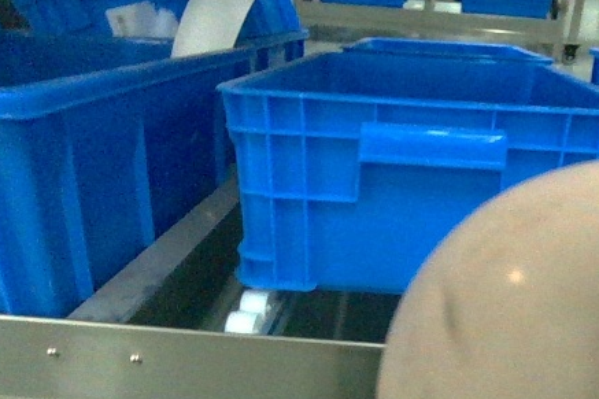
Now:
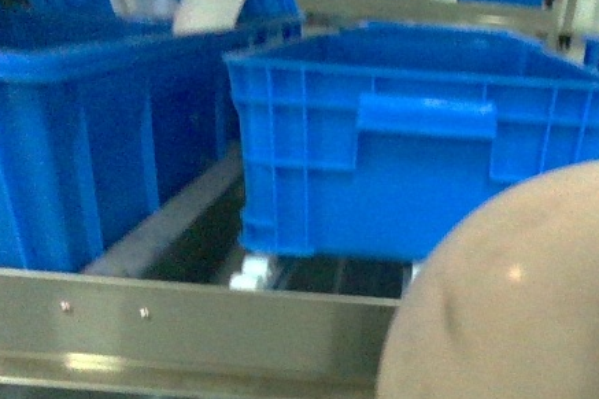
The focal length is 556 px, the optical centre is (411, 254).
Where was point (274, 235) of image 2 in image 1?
[273, 270]
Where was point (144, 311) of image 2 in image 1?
[135, 356]
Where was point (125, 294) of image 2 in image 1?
[114, 338]
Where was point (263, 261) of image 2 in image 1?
[262, 297]
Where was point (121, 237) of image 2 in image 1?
[112, 277]
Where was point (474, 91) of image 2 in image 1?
[482, 119]
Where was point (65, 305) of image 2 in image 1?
[51, 349]
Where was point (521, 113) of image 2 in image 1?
[532, 140]
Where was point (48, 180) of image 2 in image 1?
[33, 219]
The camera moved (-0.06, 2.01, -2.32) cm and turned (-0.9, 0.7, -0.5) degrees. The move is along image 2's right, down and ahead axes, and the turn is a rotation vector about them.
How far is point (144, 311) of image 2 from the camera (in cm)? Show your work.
Same point in image 1: (135, 356)
Lens distortion: small
With the camera's turn undone = (135, 356) rotated by (0.9, -0.7, 0.5) degrees = (126, 345)
Shift in y = 345 - 311 = 34 px
Pixels from centre = 345 - 254 = 91 px
Depth = (focal length * move down - pixels from centre * move ahead) / shift = (556 * 2.01 - 91 * (-2.32)) / 34 = (1117.56 - (-211.12)) / 34 = 1328.68 / 34 = 39.1 cm
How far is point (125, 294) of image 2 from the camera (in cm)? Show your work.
Same point in image 1: (114, 338)
Lens distortion: small
With the camera's turn undone = (114, 338) rotated by (0.9, -0.7, 0.5) degrees = (105, 327)
Shift in y = 327 - 294 = 33 px
Pixels from centre = 327 - 254 = 73 px
Depth = (focal length * move down - pixels from centre * move ahead) / shift = (556 * 2.01 - 73 * (-2.32)) / 33 = (1117.56 - (-169.36)) / 33 = 1286.92 / 33 = 39.0 cm
